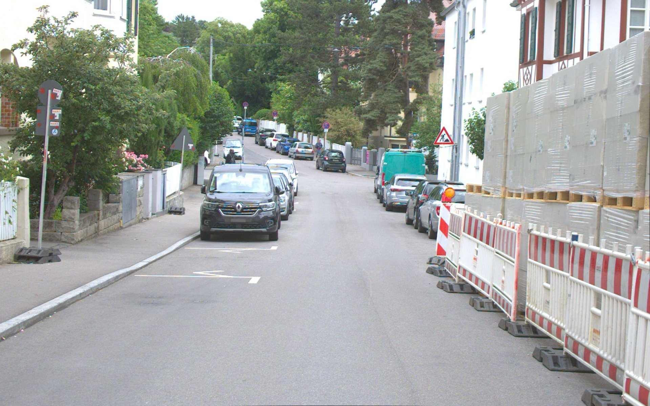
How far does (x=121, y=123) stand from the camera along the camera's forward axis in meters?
22.3

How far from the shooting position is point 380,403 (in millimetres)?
7905

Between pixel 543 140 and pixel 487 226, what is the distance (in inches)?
91.9

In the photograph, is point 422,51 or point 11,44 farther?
point 422,51

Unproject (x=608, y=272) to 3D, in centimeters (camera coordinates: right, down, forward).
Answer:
(211, 54, 858)

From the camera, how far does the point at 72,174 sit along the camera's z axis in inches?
1000

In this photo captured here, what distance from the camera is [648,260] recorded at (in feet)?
24.5

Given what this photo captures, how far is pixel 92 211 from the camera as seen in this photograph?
2427cm

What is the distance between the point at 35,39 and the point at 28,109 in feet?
14.5

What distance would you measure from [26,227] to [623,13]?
57.6 ft

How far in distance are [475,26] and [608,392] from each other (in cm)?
4530

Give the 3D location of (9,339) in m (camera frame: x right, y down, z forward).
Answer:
(-2.84, 1.26, 10.50)

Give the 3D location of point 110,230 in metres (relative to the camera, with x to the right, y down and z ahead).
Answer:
(-4.62, 0.69, 25.19)

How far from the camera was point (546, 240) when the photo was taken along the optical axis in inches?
444

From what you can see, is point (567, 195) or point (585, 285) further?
point (567, 195)

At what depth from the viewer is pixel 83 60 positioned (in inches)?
861

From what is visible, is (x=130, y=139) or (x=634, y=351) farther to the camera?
(x=130, y=139)

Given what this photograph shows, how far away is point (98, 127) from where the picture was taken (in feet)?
72.8

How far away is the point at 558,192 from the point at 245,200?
1486cm

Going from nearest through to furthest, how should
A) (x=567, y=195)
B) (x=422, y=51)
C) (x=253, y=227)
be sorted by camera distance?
(x=567, y=195), (x=253, y=227), (x=422, y=51)

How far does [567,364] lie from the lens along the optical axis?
31.2 ft

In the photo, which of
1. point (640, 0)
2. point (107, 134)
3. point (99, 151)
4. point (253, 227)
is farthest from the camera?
point (640, 0)

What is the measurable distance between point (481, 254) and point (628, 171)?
6253 millimetres
